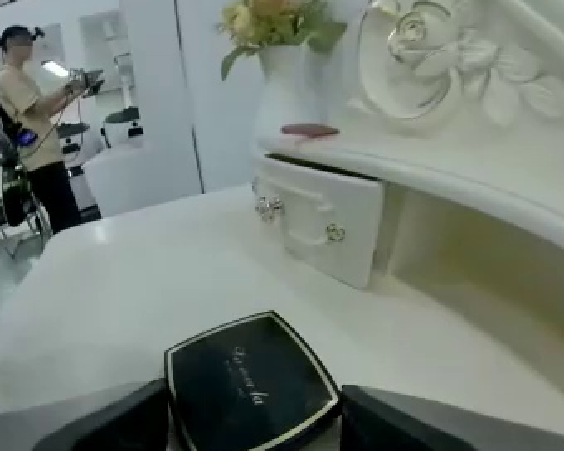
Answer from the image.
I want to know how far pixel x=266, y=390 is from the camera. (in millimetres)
85
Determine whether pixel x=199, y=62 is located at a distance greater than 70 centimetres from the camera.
Yes.
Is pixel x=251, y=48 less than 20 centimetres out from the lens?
No.
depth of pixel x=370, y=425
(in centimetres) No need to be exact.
6
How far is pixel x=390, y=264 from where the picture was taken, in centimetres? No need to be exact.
18
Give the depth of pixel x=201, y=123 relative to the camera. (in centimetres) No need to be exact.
116
